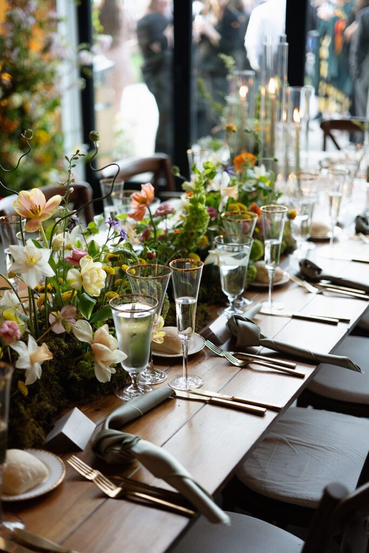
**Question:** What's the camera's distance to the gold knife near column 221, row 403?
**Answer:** 5.4 feet

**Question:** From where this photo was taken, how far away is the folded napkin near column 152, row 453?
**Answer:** 4.7 feet

